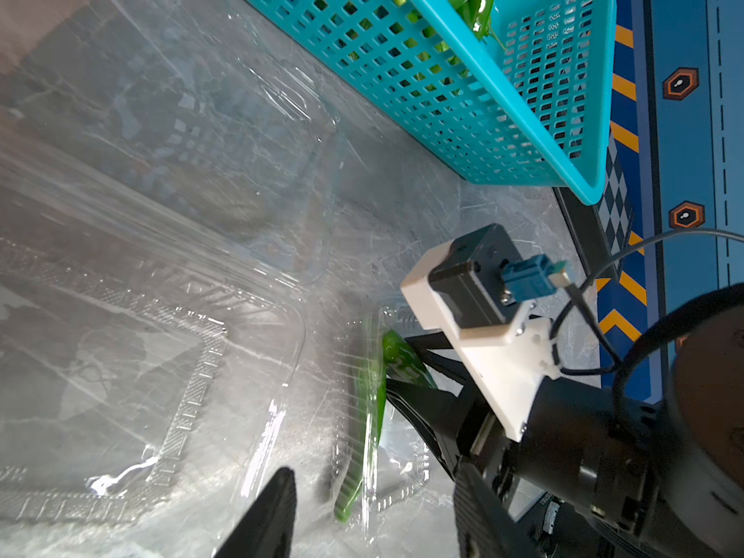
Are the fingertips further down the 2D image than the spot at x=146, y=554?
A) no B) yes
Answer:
A)
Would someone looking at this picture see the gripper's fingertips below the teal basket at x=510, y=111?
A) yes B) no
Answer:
A)
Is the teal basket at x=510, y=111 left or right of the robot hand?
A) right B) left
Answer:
A)
